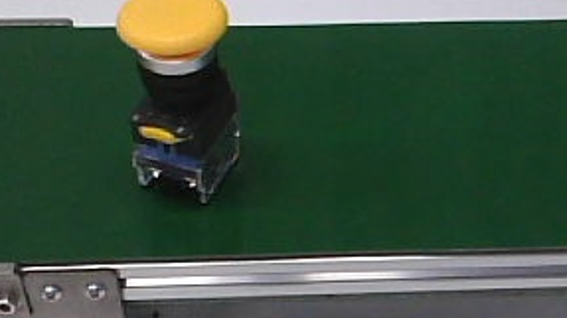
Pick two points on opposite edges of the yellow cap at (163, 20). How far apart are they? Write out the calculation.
Real size: about 3.8 cm
Edges: (117, 20), (228, 20)
Size in the image = 228 - 117 = 111 px
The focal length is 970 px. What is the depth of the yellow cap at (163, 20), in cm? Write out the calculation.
Distance = focal length * real size / size in the image = 970 * 3.8 / 111 = 33.2 cm
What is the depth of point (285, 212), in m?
0.372
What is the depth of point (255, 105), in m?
0.417
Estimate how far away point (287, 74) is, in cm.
43.4
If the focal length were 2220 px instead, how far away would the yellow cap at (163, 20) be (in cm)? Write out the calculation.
Distance = focal length * real size / size in the image = 2220 * 3.8 / 111 = 76.0 cm
